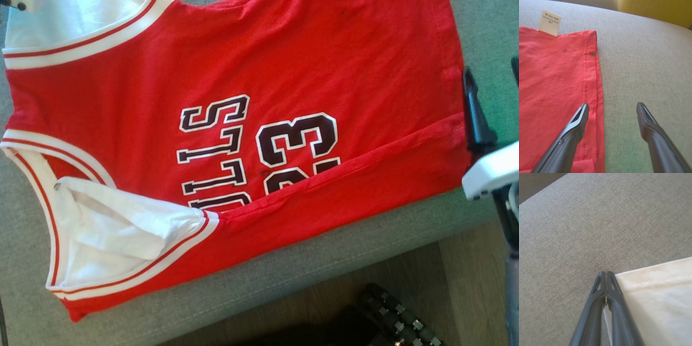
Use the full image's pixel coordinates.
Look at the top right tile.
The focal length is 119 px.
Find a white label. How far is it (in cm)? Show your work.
Position in the image: (550, 22)
Edge pixels: (547, 33), (552, 13)
Size in the image = √((552 − 547)² + (33 − 13)²) = 21 px
Real size ≈ 2.8 cm
Distance = focal length × real size ÷ size in the image = 119 × 2.8 ÷ 21 = 15.9 cm
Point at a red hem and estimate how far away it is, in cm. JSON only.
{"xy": [591, 72], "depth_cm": 15.1}
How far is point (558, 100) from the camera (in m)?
0.12
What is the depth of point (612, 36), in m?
0.22
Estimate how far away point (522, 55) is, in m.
0.14
